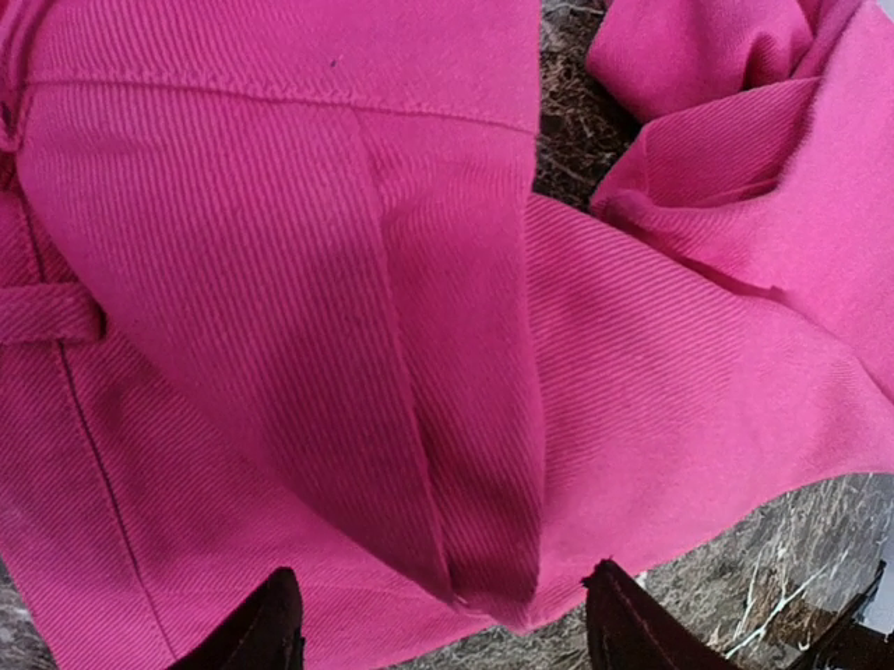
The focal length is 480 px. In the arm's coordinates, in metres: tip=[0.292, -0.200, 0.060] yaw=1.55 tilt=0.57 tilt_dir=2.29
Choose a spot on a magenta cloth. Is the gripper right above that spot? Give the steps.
Magenta cloth: pixel (405, 380)
Going straight down, the gripper lands at: (446, 590)
Offset right in the image ≈ -0.010 m
Offset up in the image ≈ 0.047 m
Image right, in the arm's axes = (cos(yaw), sin(yaw)) = (cos(1.55), sin(1.55)) = (0.021, 1.000)
Image up, in the arm's axes = (-sin(yaw), cos(yaw)) = (-1.000, 0.021)
Move = offset right × image right + offset up × image up = -0.010 × (0.021, 1.000) + 0.047 × (-1.000, 0.021) = (-0.047, -0.009) m
New position = tip + move = (0.292, -0.200) + (-0.047, -0.009) = (0.245, -0.209) m
Distance to move = √((-0.047)² + (-0.009)²) = 0.048 m
Lined up (within 0.02 m)? 0.048 ≥ 0.02, so no
